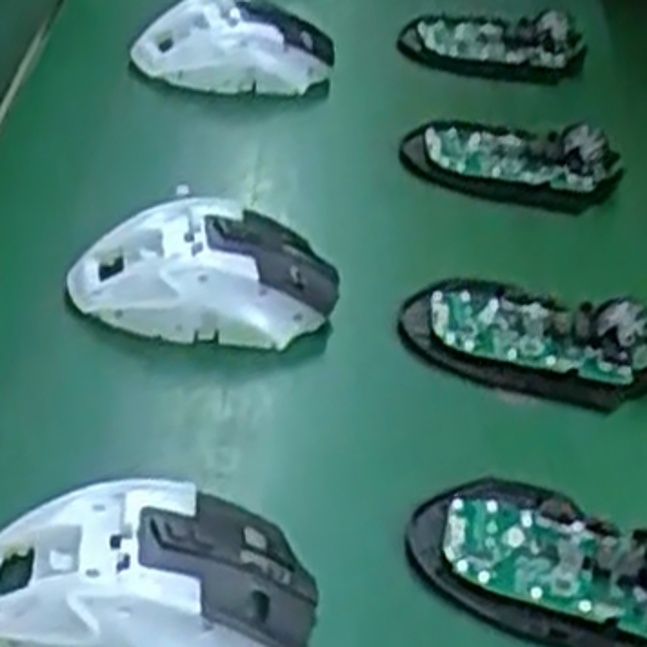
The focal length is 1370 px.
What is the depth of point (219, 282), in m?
0.587
